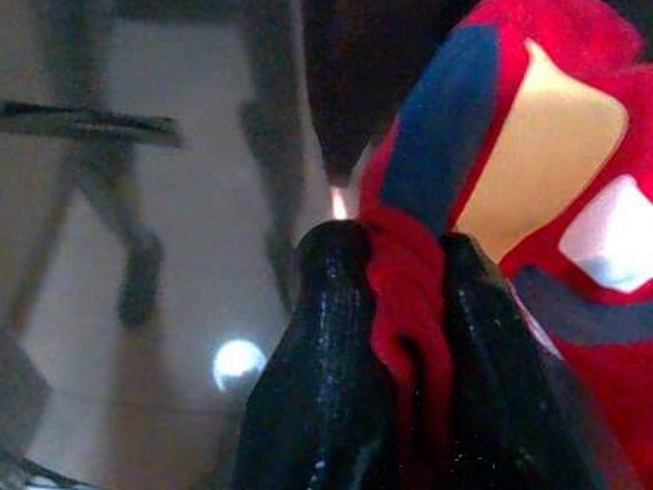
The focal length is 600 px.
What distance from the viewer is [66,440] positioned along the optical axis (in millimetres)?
679

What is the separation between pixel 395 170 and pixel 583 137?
38mm

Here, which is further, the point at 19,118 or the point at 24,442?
the point at 24,442

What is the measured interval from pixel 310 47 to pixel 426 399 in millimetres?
193

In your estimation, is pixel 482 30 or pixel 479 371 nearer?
pixel 479 371

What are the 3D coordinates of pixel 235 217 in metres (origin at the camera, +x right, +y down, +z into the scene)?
(-0.049, -0.015, 0.320)

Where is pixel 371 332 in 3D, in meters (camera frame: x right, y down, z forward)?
(0.005, 0.009, 0.063)

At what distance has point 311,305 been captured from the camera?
0.066 m

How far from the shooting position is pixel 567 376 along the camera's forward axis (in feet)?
0.202

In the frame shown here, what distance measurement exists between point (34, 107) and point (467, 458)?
270 mm

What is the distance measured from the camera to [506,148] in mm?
104

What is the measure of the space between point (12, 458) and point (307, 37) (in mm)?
741

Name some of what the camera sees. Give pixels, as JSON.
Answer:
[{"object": "red garment", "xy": [614, 245]}]

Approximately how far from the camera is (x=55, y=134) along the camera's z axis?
0.931ft

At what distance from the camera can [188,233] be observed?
335mm

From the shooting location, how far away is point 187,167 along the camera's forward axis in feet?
0.961

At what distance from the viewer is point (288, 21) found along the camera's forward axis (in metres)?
0.224

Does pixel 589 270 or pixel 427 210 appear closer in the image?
pixel 427 210
